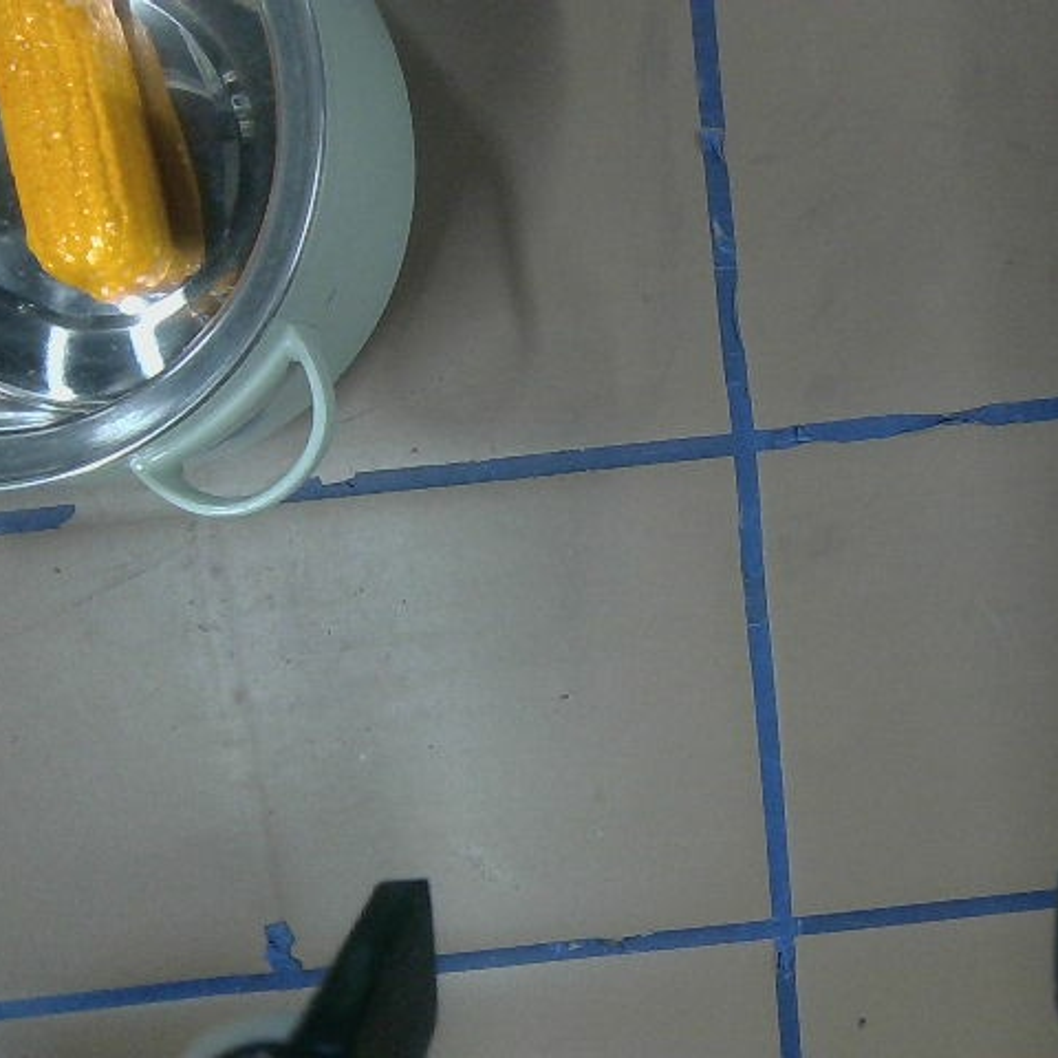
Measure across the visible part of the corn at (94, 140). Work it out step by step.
Physical size ≈ 6.2 cm
Edges: (9, 159), (176, 122)
Size in the image = sqrt((176 - 9)^2 + (159 - 122)^2) = 171 px
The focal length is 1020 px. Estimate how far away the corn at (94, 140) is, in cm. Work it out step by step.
Depth = focal length * physical size / size in the image = 1020 * 6.2 / 171 = 37.0 cm
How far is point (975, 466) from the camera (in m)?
0.458
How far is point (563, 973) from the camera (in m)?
0.498
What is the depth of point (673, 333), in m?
0.444
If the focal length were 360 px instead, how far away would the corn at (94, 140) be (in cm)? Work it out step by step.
Depth = focal length * physical size / size in the image = 360 * 6.2 / 171 = 13.1 cm
